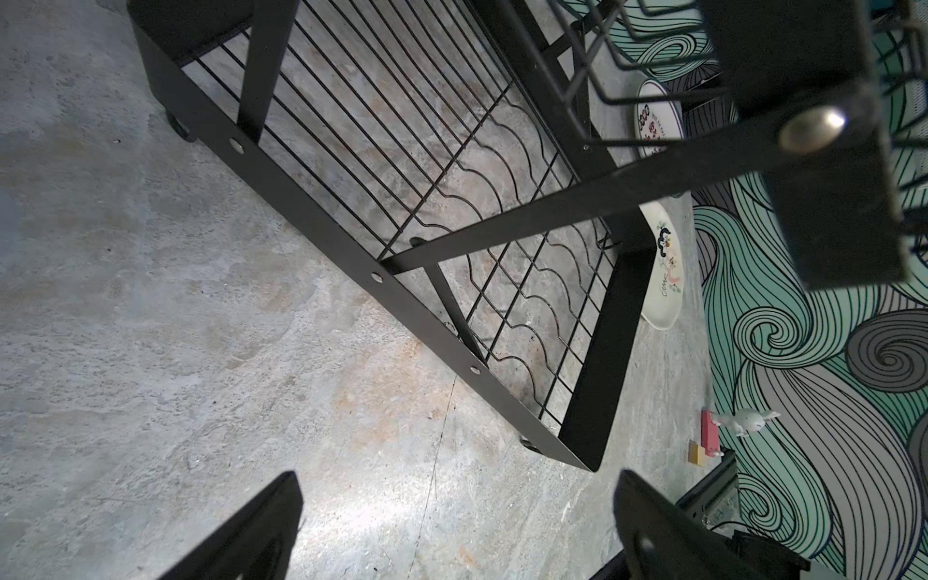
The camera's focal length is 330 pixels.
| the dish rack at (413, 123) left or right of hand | left |
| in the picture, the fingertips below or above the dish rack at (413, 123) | below |
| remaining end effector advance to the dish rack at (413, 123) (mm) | 263 |
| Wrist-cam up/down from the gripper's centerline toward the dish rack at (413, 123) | up |
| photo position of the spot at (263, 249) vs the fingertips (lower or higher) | higher |
